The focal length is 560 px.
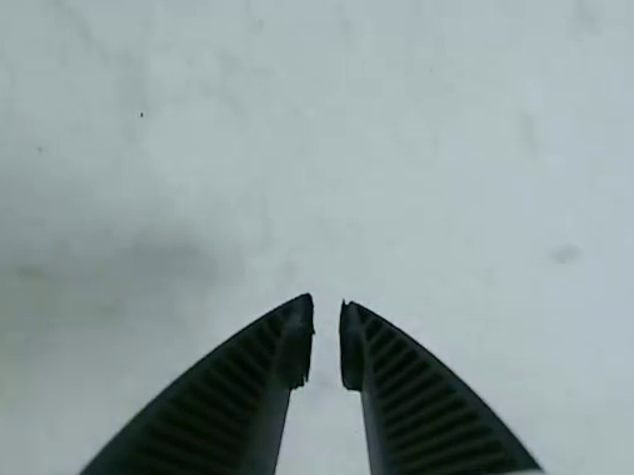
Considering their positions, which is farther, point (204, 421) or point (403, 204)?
point (403, 204)

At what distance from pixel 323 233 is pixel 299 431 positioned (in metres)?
0.070

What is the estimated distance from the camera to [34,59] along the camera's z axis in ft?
0.608

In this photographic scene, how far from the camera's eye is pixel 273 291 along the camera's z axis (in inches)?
7.66

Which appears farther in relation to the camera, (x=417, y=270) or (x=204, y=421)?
(x=417, y=270)

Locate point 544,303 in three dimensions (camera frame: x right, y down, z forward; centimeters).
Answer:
(8.6, 2.5, 20.8)

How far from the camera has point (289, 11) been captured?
0.193 metres

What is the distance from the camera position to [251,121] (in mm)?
192

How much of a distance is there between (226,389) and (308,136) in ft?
0.361

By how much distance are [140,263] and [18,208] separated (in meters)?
0.040

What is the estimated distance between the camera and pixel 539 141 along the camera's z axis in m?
0.204

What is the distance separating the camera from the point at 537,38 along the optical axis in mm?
203

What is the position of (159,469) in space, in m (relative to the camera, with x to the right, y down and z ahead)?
(-0.024, 0.035, 0.086)

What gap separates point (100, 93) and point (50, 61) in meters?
0.017

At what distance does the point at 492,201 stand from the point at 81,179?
13.9 centimetres

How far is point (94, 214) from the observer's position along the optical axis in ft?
0.617

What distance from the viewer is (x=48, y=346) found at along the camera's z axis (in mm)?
187

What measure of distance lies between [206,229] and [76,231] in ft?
0.132

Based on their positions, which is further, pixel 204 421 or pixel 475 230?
pixel 475 230

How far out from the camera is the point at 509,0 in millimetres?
202

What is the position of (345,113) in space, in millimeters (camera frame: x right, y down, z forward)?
(10, -43, 195)
